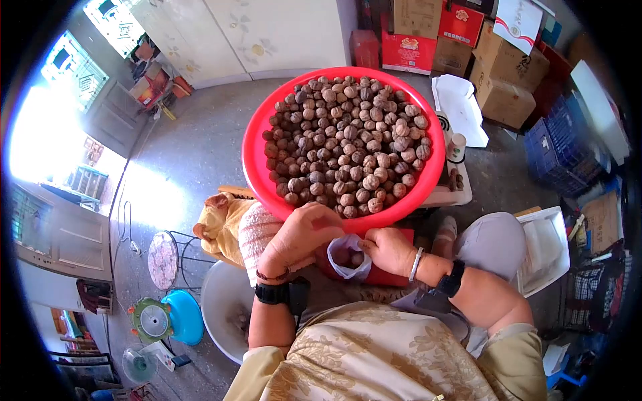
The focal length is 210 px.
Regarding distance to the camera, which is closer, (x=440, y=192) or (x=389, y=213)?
(x=389, y=213)

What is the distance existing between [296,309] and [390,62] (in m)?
1.372

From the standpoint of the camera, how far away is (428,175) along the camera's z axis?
16.64 inches

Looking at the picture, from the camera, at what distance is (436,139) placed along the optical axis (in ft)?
1.461

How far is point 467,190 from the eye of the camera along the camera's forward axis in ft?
1.804

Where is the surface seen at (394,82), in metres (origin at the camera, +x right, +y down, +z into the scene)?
(0.213, -0.376, 0.533)

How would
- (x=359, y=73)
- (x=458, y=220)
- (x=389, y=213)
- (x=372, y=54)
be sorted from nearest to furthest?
(x=389, y=213) → (x=359, y=73) → (x=458, y=220) → (x=372, y=54)

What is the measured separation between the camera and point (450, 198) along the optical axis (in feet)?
1.863

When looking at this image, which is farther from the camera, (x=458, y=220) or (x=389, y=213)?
(x=458, y=220)

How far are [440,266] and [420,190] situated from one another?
0.605 feet

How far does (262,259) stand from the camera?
327mm

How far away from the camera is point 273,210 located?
45.5 cm

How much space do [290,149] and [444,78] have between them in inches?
45.41

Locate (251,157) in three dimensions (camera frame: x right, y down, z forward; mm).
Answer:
(-197, -124, 509)

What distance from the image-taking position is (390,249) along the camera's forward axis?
325mm

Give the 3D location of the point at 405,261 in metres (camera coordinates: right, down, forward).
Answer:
(0.128, 0.093, 0.305)

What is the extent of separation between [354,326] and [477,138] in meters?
1.145

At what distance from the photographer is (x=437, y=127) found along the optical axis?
1.486 ft

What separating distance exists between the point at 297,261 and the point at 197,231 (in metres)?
0.373

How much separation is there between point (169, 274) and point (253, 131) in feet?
2.419

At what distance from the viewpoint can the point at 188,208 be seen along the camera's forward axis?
1.107 metres

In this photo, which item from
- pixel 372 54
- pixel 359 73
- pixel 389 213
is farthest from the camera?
pixel 372 54
